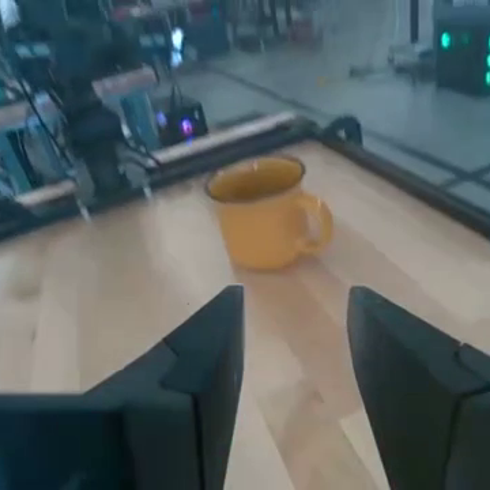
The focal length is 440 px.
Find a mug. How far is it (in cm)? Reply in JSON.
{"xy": [264, 204], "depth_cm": 43.9}
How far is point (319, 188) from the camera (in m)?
0.634
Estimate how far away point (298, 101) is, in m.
4.094
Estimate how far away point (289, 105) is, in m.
3.987
